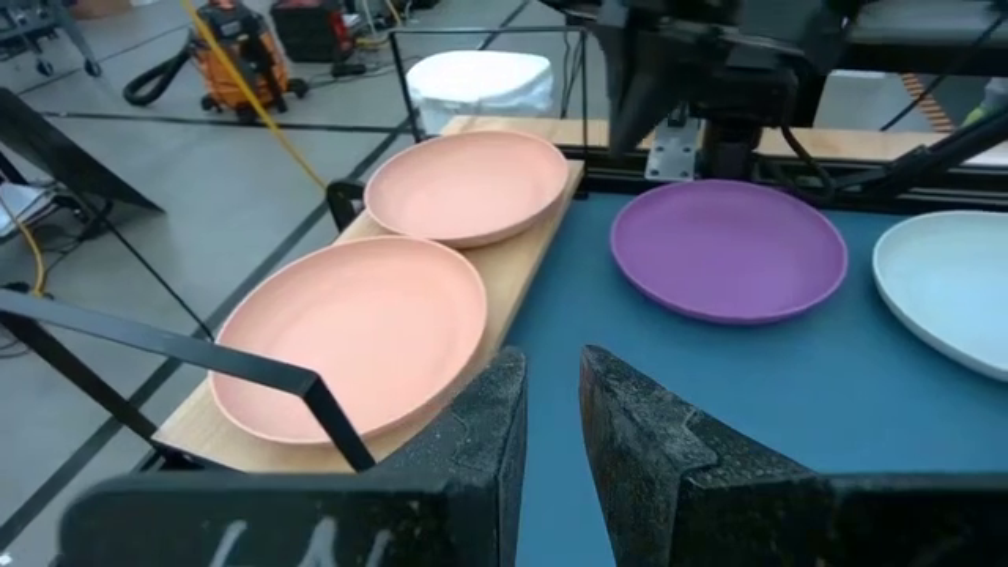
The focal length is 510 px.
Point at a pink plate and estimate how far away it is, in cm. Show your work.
Pixel: (470, 186)
Edge pixels: (366, 204), (566, 176)
Size in the image = √((566 − 366)² + (204 − 176)²) = 202 px
Physical size ≈ 19.1 cm
Distance = focal length × physical size ÷ size in the image = 510 × 19.1 ÷ 202 = 48.2 cm
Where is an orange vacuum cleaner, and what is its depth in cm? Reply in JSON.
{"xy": [240, 29], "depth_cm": 318.0}
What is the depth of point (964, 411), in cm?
33.6
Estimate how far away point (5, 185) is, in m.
2.422
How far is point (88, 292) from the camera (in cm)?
211.6
